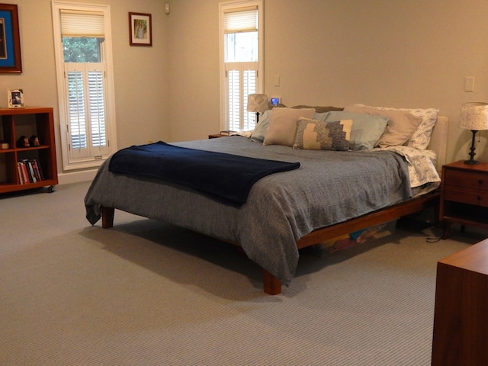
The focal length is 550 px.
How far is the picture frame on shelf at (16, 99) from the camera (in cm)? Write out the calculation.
Endpoints: (15, 89), (15, 108)
Physical size: about 19.5 cm
Apparent size = 108 - 89 = 19 px
Distance = focal length * physical size / apparent size = 550 * 19.5 / 19 = 564.5 cm
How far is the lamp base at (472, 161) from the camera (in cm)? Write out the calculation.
Endpoints: (464, 162), (479, 162)
Physical size: about 11.6 cm
Apparent size = 479 - 464 = 15 px
Distance = focal length * physical size / apparent size = 550 * 11.6 / 15 = 425.3 cm
